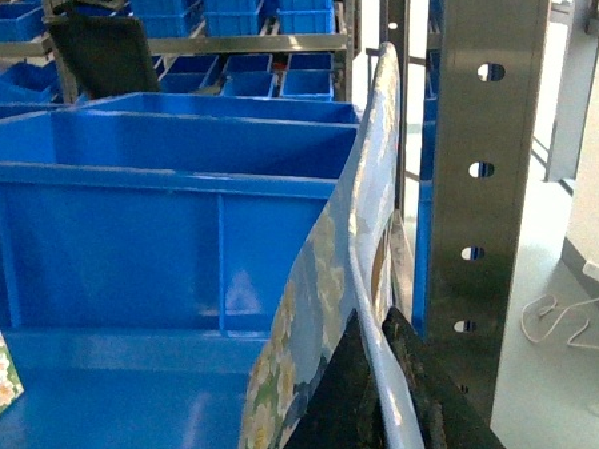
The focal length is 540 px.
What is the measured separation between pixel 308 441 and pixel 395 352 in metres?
0.021

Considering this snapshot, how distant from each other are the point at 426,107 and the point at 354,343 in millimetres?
229

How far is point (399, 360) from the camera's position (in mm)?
80

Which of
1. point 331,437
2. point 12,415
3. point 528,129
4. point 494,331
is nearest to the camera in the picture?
point 331,437

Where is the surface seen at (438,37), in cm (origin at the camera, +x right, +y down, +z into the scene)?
(6.6, -8.9, 24.7)

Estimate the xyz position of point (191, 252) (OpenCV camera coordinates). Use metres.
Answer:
(-0.093, 0.024, 0.476)

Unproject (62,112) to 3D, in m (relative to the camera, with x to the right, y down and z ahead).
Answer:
(-0.344, -0.164, 0.791)

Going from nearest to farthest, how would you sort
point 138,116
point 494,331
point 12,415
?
point 494,331
point 12,415
point 138,116

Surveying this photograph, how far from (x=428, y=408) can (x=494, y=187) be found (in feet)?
0.717

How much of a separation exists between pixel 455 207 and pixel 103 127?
0.655 m

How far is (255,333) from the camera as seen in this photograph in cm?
49.7

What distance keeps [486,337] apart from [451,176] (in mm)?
107

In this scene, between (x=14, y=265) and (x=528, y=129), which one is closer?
(x=528, y=129)

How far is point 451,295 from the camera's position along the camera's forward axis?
30.2cm

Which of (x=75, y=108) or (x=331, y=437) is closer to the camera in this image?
(x=331, y=437)

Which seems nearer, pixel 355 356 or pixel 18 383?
pixel 355 356

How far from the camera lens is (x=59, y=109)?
80.4 cm

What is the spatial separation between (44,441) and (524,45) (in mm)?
416

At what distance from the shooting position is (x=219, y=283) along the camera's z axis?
48.3 centimetres

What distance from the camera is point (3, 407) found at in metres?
0.439

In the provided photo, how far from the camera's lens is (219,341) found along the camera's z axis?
1.599 ft

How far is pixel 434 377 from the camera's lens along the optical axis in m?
0.077

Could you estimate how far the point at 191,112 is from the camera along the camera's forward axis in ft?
3.480
